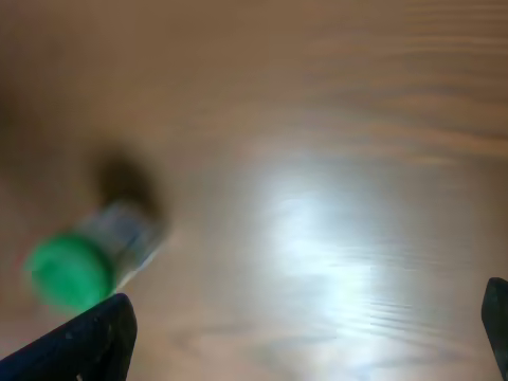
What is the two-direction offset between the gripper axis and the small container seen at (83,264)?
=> 169 mm left, then 92 mm down
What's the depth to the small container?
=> 265 mm
